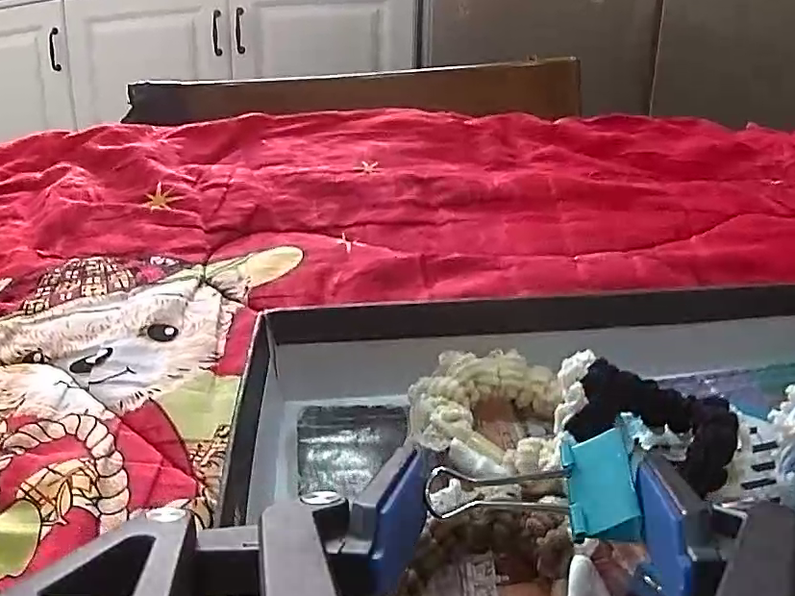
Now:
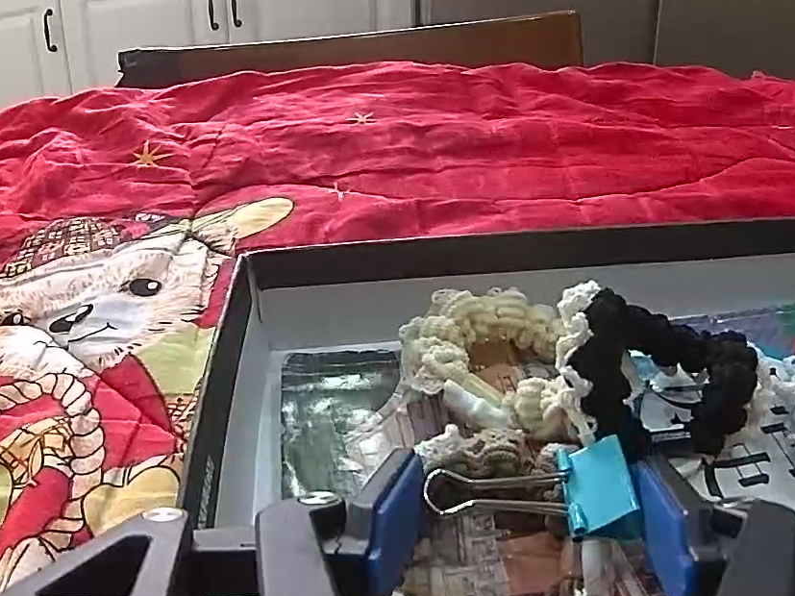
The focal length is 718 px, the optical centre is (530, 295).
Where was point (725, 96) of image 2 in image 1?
[718, 149]
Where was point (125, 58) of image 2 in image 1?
[134, 90]
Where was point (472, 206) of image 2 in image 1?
[473, 261]
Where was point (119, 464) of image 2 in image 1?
[144, 506]
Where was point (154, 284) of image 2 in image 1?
[171, 329]
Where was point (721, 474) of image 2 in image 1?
hidden
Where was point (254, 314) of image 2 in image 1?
[271, 371]
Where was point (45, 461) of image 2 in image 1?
[73, 501]
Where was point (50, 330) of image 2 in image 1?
[70, 370]
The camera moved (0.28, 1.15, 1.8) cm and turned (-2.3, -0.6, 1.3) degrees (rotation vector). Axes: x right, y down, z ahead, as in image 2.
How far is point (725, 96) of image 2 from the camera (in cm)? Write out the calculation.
Same point in image 1: (718, 149)
Lens distortion: too large to triangulate
Estimated depth ≈ 49.9 cm
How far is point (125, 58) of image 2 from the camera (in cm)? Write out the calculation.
Same point in image 1: (134, 90)
Lens distortion: too large to triangulate
Estimated depth ≈ 56.7 cm
